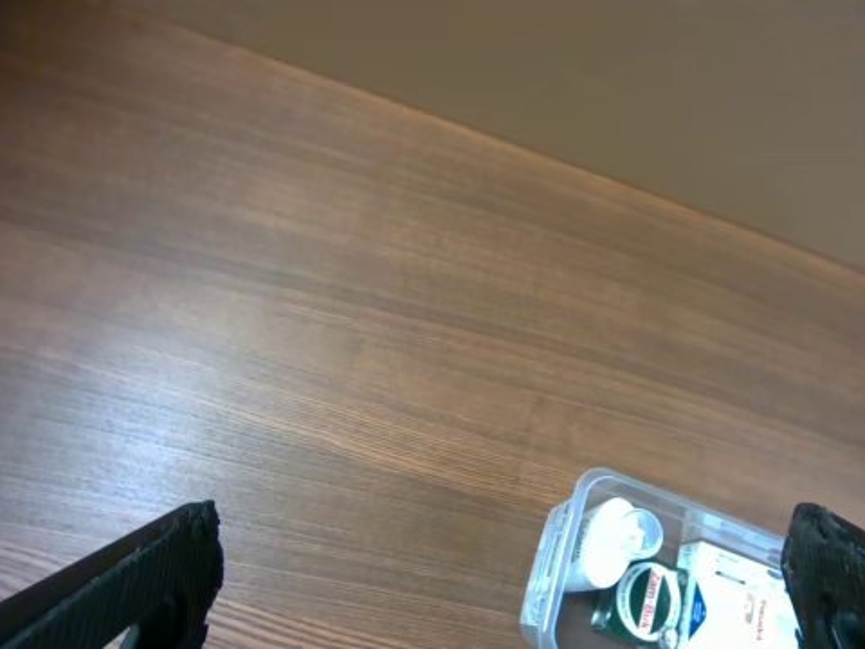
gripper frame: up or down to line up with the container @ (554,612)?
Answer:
down
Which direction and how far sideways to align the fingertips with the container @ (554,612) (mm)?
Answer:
right by 32mm
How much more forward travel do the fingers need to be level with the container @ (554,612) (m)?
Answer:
0.203m
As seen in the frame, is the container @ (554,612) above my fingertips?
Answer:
no
